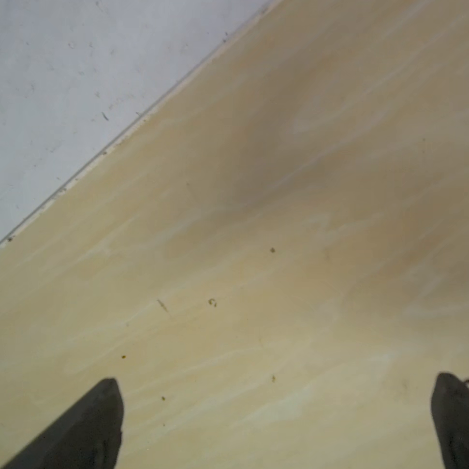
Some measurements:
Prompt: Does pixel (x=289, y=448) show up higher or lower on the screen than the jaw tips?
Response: lower

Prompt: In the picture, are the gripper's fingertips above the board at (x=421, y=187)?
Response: no

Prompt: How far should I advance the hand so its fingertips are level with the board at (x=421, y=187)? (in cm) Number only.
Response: 5.6

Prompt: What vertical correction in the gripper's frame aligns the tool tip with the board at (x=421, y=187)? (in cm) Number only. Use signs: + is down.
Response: -3.7

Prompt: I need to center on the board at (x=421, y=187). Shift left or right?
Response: right

